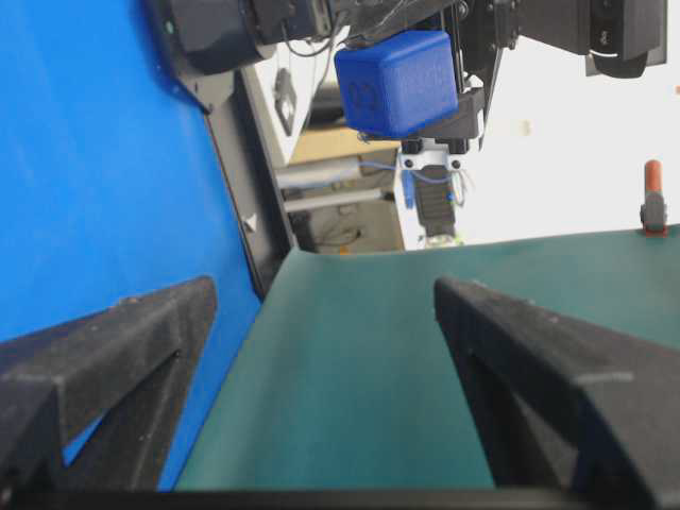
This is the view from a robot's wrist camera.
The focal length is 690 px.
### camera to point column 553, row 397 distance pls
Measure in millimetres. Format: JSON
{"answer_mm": 108}

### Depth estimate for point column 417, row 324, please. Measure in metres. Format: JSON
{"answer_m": 0.832}

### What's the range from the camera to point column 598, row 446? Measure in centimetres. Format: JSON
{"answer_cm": 9.2}

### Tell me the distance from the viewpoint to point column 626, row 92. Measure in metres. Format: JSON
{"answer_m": 2.843}

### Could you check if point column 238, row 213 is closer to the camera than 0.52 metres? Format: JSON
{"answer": false}

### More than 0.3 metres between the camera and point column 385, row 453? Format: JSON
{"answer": true}

